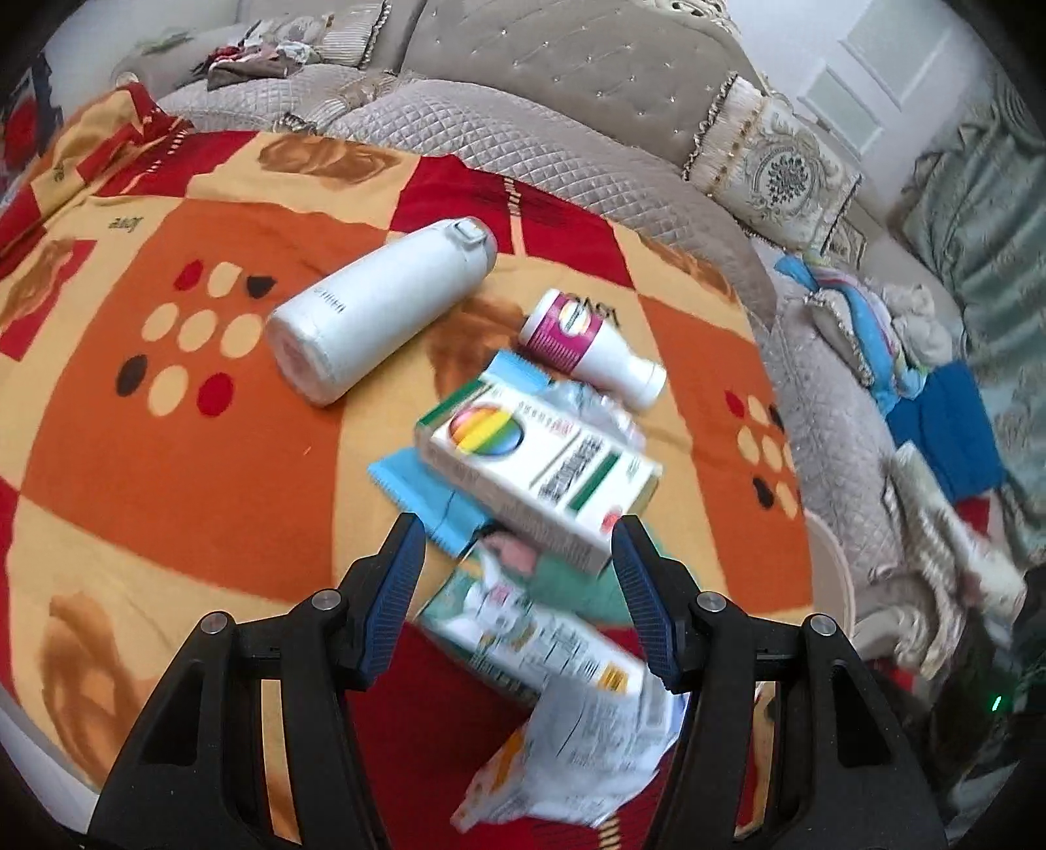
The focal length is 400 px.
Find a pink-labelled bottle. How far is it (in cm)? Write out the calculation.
Location: (588, 346)
Edges: (528, 315), (663, 386)
Size in the image = sqrt((663 - 528)^2 + (386 - 315)^2) = 153 px
Physical size: about 10.9 cm
Distance from the camera = focal length * physical size / size in the image = 400 * 10.9 / 153 = 28.5 cm
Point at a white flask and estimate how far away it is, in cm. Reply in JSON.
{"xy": [379, 314], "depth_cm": 20.7}
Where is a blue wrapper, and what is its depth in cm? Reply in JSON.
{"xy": [425, 488], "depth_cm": 20.1}
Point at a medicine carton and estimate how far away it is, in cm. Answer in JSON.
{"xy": [539, 473], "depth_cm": 15.7}
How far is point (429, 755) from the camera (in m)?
0.149
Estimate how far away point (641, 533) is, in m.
0.106
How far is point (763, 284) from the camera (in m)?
0.999
